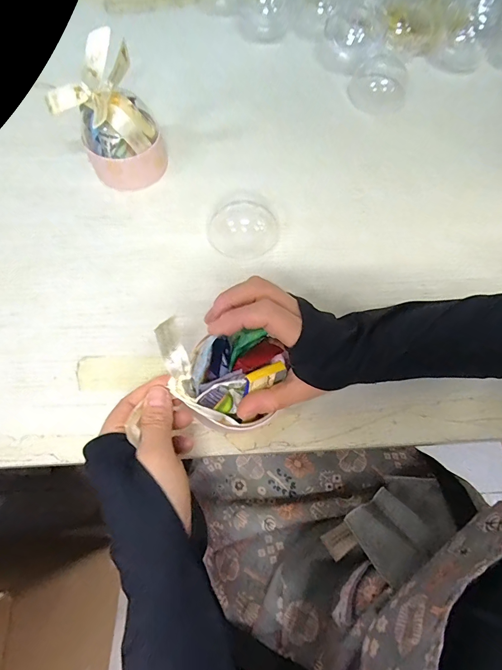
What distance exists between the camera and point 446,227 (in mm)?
402

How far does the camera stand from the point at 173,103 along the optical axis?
46.7cm

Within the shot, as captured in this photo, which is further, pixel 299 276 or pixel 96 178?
pixel 96 178

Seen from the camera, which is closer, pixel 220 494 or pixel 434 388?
pixel 434 388

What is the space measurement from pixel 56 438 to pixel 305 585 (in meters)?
0.284

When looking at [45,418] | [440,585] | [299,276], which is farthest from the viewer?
[299,276]

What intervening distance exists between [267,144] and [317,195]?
0.100 metres

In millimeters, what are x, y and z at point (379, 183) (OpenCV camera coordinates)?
(152, -179, 419)

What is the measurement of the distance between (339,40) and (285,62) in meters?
0.077

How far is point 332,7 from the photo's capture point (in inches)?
20.56

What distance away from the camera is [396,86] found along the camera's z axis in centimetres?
47.2

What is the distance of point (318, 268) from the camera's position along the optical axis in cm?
38.2

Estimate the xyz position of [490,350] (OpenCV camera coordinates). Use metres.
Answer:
(0.213, 0.014, 0.313)

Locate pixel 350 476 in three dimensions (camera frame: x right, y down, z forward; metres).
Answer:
(0.117, 0.167, 0.416)

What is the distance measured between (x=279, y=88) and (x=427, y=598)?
569 millimetres

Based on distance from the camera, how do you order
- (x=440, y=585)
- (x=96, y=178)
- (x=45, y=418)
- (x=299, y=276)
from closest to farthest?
(x=440, y=585)
(x=45, y=418)
(x=299, y=276)
(x=96, y=178)

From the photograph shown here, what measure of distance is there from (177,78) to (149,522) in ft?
1.727

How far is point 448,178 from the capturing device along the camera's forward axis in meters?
0.428

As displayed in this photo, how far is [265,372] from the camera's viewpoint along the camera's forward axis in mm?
263

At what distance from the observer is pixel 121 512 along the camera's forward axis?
0.211 metres

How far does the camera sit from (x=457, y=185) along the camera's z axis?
0.424 metres

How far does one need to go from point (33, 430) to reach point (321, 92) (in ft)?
1.743

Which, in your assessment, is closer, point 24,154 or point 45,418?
point 45,418
